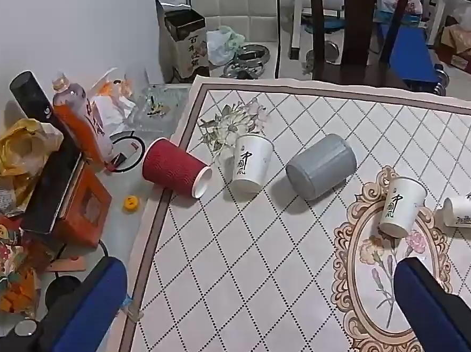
Slicing the image top to bottom at a point between the white paper cup at <251, 163> and the red ribbed cup at <175, 168>, would the white paper cup at <251, 163> be in the right or left half?
right
Once the image is turned upside down by a half-turn rotation, is the red ribbed cup at <175, 168> on the left or right of the grey cup at <320, 166>?
right
For a person facing the camera, which one is on their left, the small white cup at <469, 210> or the white paper cup at <251, 163>?
the small white cup
Taking error as where the robot ended minus where it should be, in image x increasing rightward: if it should be at the grey cup at <320, 166> but ended at the small white cup at <469, 210>, is the error negative or positive?
positive
